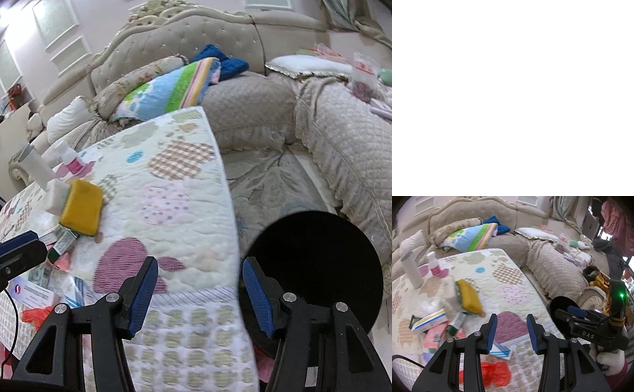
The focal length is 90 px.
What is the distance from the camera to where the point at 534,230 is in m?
1.217

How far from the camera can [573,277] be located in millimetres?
693

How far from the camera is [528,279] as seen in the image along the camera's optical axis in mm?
1188

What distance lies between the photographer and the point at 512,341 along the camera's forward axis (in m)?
0.216

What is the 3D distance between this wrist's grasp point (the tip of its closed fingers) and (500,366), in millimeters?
109

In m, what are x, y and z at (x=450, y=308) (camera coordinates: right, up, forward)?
(-0.188, -0.044, 0.237)

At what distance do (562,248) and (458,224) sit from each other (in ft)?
4.250

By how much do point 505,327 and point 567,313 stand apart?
15.8cm

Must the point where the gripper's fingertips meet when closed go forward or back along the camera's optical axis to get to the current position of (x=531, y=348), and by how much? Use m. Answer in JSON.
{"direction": "forward", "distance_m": 0.078}

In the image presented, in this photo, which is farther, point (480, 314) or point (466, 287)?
point (480, 314)

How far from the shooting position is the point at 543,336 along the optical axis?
0.248 feet

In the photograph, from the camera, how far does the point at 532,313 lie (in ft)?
0.907

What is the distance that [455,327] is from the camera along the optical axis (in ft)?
0.617

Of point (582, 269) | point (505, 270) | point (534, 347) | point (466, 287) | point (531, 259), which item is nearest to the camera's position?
point (534, 347)

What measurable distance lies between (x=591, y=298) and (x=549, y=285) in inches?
18.81

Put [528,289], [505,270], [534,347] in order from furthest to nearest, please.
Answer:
[505,270]
[528,289]
[534,347]

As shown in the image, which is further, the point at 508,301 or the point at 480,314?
the point at 508,301

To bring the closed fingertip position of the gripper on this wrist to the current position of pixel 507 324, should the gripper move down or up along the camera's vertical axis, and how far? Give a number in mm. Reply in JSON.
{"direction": "down", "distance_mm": 46}

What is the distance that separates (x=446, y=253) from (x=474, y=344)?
102.0cm

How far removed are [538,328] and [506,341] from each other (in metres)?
0.157

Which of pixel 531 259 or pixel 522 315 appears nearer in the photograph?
pixel 522 315

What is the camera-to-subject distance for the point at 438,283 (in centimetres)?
28.9

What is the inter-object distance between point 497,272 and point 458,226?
905mm

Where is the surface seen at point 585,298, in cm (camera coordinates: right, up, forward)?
(60.8, -2.8, 59.1)

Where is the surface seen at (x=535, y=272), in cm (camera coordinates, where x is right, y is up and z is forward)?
(29.9, 28.3, 112.4)

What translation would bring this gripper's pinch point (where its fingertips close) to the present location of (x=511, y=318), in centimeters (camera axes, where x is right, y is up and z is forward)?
(-0.2, -3.3, 12.8)

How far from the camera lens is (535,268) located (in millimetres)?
1102
